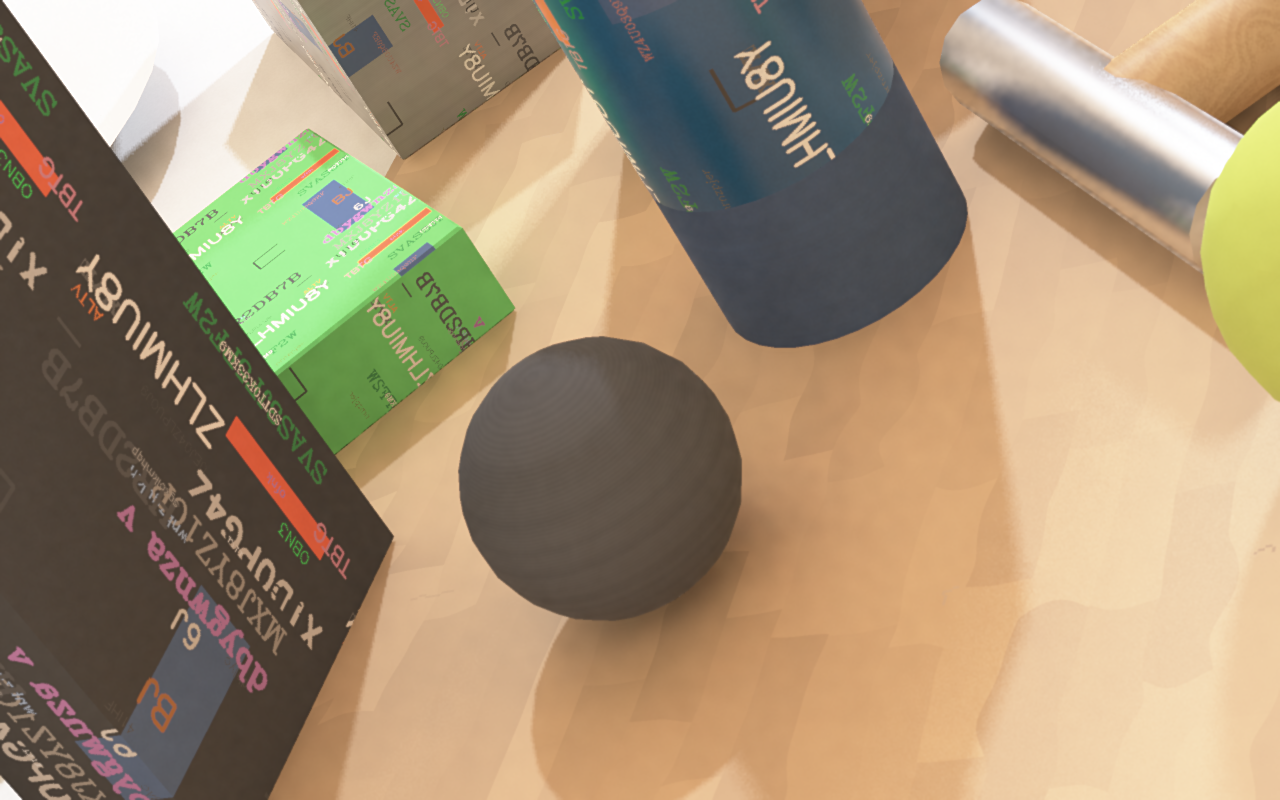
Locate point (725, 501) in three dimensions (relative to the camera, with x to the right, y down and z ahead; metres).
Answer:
(0.017, 0.020, 0.569)

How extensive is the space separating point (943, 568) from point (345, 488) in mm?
151

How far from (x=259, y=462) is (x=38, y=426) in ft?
0.22

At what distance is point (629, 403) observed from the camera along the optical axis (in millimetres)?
558

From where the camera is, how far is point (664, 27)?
585mm

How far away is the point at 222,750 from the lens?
59.4 cm

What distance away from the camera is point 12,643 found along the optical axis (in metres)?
0.56

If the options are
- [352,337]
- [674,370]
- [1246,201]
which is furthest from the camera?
[352,337]

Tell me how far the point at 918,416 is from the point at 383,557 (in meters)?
0.13

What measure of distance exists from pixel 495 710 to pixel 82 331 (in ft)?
0.37

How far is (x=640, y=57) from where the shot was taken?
591mm

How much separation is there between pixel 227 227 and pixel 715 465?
228 millimetres

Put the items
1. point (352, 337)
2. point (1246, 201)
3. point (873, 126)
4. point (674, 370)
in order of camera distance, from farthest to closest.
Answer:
point (352, 337) > point (873, 126) > point (674, 370) > point (1246, 201)

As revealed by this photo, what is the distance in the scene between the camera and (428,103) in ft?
2.59

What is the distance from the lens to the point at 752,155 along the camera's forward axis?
60.3 centimetres

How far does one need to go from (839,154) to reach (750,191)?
0.066 ft

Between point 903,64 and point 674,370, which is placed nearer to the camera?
point 674,370

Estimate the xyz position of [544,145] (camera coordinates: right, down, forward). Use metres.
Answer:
(-0.025, -0.067, 0.761)

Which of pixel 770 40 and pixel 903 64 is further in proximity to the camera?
pixel 903 64

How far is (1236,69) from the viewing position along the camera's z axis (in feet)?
1.99

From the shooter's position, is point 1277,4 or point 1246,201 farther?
point 1277,4

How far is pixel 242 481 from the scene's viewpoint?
0.61m

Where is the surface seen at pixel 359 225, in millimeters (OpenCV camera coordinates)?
(-69, -43, 715)
